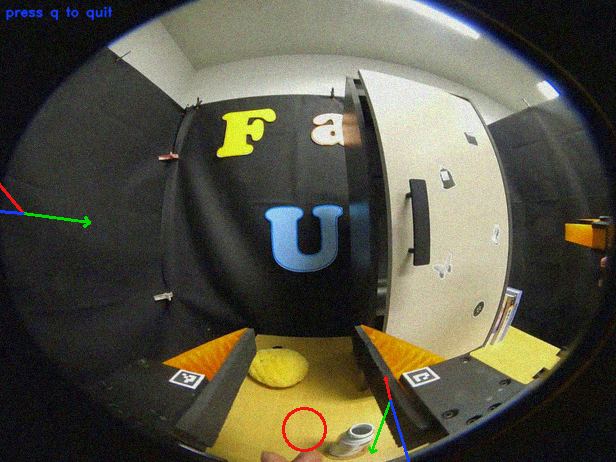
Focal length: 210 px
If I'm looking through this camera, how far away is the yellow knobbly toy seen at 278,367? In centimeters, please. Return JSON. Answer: {"answer_cm": 44.7}
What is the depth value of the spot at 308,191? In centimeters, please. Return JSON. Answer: {"answer_cm": 85.6}
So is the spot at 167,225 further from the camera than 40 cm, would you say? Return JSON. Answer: {"answer": true}
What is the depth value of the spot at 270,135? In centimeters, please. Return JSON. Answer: {"answer_cm": 88.1}
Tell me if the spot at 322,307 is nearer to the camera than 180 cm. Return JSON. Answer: {"answer": true}
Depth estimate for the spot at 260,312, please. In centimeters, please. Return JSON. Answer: {"answer_cm": 81.5}
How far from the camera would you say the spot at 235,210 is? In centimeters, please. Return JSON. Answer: {"answer_cm": 83.1}
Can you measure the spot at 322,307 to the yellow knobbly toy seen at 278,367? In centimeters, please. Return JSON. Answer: {"answer_cm": 40.7}
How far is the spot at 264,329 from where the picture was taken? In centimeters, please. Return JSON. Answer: {"answer_cm": 81.6}
